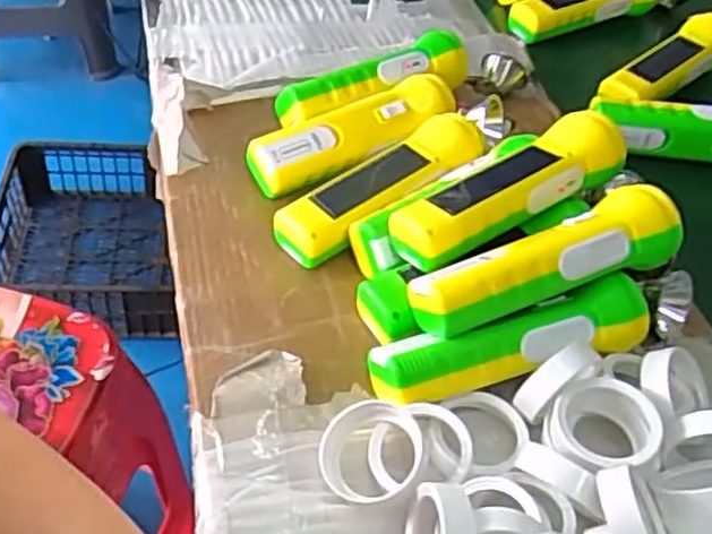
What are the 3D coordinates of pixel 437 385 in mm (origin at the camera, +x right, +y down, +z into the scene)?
(44, 63, 421)

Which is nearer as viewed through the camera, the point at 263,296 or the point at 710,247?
the point at 263,296

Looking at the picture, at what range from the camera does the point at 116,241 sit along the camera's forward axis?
5.004ft

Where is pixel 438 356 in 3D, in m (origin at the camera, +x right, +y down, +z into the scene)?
(0.044, 0.048, 0.418)

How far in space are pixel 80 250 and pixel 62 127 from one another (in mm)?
462

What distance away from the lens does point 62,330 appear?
75.1 centimetres

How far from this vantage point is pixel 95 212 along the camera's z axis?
157.0cm

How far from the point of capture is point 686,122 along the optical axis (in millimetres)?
564

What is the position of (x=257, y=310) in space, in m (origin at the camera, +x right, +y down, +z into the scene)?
(-0.061, 0.027, 0.481)

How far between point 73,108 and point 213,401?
1585mm

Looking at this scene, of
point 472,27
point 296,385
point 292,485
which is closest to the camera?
point 292,485

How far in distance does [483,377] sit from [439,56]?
268 mm

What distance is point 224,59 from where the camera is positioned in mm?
667

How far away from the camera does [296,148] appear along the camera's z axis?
53.5cm

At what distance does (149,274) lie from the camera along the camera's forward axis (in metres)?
1.48

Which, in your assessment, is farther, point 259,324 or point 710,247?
point 710,247

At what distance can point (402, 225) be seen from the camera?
455 millimetres

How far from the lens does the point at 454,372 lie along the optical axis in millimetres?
421

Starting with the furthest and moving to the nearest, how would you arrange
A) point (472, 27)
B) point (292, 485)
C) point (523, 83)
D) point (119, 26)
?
point (119, 26)
point (472, 27)
point (523, 83)
point (292, 485)

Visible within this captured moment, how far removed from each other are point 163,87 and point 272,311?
0.20 metres

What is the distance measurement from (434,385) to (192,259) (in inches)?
7.32

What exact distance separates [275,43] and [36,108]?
52.63 inches

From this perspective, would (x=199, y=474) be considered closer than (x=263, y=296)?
Yes
